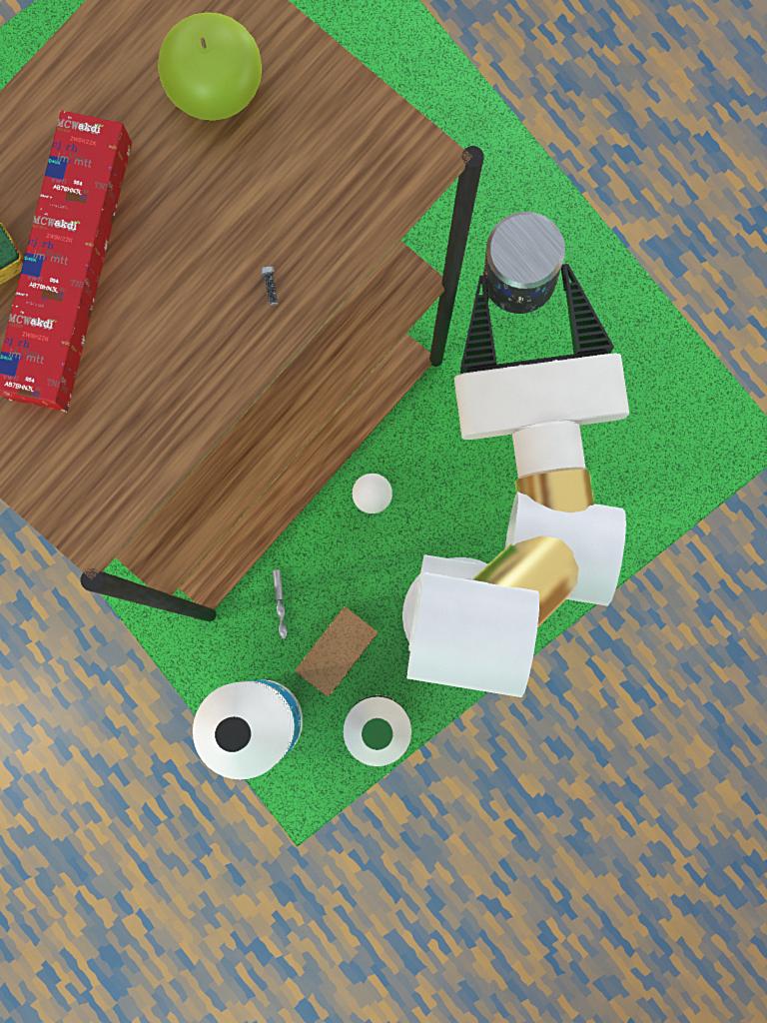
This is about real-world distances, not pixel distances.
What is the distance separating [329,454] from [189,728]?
897 mm

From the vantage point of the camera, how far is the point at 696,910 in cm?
228.7

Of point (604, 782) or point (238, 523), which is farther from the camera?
point (604, 782)

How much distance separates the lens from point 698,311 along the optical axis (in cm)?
239.2

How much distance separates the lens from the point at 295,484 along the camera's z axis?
1559 millimetres

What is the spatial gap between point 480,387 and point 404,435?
0.722 feet

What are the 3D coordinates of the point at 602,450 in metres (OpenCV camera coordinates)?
(0.241, -0.067, 1.572)

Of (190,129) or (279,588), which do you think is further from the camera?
(279,588)

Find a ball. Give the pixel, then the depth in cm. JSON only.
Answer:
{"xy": [372, 493], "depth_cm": 152.3}

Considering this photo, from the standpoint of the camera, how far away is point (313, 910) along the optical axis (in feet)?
7.501

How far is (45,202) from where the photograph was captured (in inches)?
35.78

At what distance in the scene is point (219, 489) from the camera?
1242 mm

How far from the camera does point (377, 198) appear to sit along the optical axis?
947 mm

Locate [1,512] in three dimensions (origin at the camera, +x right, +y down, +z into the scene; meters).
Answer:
(-0.627, 0.002, 2.353)

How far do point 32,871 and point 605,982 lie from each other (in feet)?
3.052

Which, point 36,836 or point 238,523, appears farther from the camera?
point 36,836

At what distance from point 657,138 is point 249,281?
1.654 metres

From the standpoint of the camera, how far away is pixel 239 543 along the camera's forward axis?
5.090 ft
